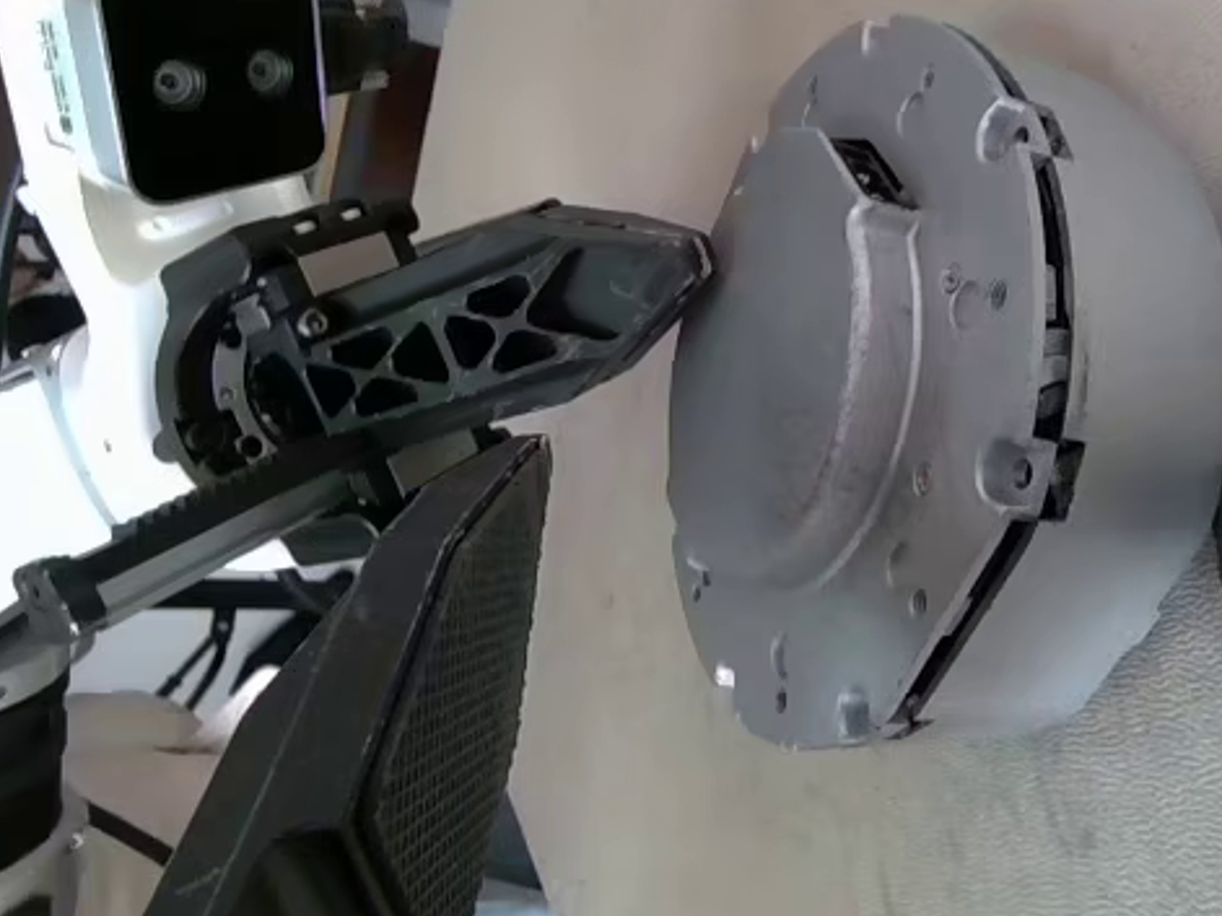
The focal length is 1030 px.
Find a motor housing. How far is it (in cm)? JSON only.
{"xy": [1135, 281], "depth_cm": 9.4}
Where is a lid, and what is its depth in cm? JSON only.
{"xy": [818, 387], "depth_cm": 11.1}
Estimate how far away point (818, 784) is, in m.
0.17
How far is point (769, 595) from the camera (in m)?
0.12
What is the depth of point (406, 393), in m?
0.15
